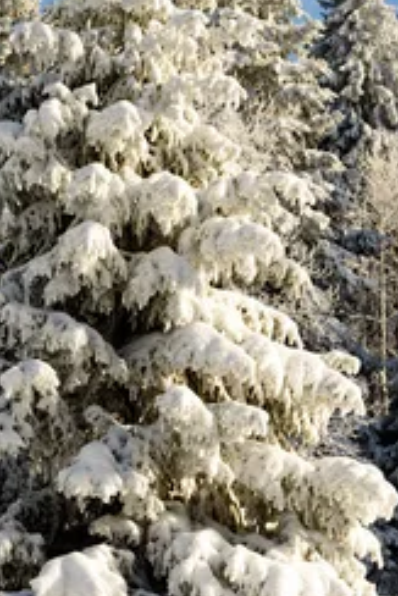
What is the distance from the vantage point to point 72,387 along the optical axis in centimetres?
865

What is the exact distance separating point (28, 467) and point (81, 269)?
1531mm

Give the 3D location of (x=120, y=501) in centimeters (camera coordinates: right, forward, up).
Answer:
(-54, 867, -139)

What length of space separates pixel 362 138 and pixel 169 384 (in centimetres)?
2927

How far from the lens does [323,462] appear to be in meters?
8.72

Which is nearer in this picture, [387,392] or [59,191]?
[59,191]

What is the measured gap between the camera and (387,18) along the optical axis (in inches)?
1548

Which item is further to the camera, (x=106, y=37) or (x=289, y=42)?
(x=289, y=42)

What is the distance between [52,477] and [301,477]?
172 cm

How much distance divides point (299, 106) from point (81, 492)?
21.6 meters

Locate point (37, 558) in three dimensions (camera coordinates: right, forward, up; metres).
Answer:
(-1.08, 8.48, -1.73)

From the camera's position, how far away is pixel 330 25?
3811 cm

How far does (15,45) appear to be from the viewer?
919 centimetres

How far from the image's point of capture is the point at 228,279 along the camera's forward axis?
925 centimetres

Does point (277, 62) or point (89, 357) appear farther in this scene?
point (277, 62)

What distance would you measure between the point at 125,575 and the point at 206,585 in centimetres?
69

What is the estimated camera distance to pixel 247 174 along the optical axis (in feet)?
29.7

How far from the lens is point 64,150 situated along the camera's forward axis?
30.0 feet

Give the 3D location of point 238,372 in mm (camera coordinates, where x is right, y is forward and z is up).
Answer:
(253, 8328, -485)

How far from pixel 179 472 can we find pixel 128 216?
1.81m

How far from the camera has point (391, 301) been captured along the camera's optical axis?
36501 millimetres
